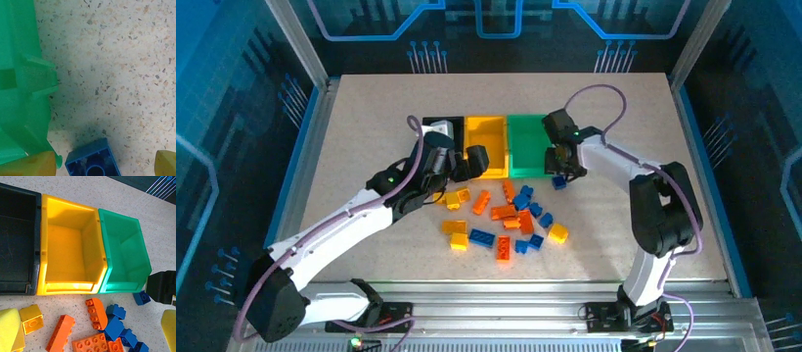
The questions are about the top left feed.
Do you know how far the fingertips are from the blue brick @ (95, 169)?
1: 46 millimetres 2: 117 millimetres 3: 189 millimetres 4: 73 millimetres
1
